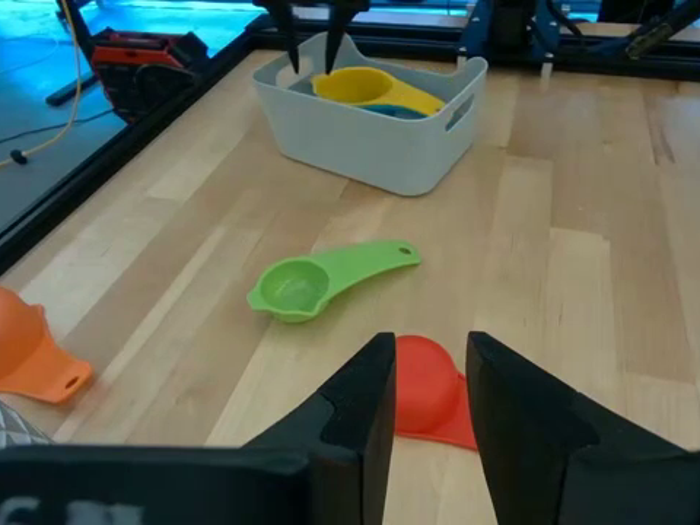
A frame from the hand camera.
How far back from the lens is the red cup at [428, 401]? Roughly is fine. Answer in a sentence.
That's 26 cm.

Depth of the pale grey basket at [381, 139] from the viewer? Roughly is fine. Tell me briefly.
Roughly 39 cm.

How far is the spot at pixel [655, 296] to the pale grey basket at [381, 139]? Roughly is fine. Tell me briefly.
approx 24 cm

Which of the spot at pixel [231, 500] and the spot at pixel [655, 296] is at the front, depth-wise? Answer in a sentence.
The spot at pixel [231, 500] sits closer.

